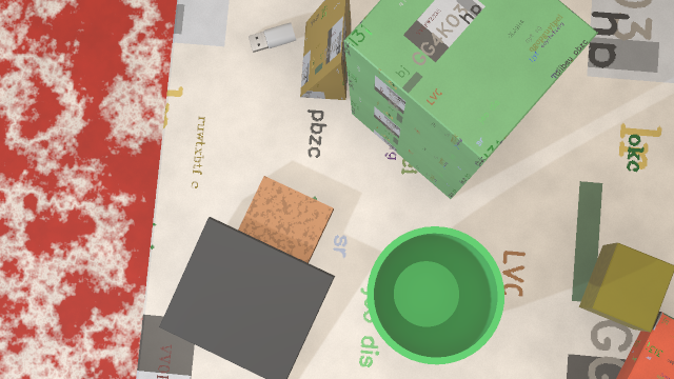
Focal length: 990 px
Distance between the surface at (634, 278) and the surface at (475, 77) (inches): 9 inches
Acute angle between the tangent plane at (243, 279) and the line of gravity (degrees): 81°
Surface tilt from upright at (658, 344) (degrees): 90°
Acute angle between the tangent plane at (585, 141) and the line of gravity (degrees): 90°
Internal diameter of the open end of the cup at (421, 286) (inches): 3 inches
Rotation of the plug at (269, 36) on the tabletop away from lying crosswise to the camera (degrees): 17°
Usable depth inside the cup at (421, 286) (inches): 4 inches
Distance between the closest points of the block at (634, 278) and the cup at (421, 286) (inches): 3 inches
